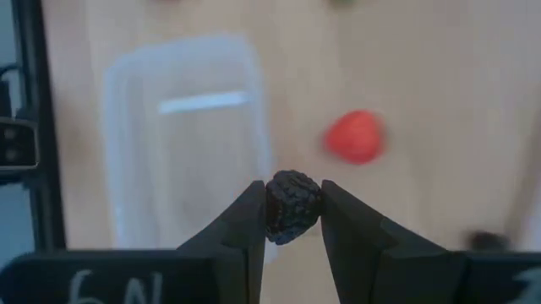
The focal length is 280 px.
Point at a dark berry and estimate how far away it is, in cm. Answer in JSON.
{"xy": [293, 191], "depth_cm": 9.4}
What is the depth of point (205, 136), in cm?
24.2
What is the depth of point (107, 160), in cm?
24.7
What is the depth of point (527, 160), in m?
0.221
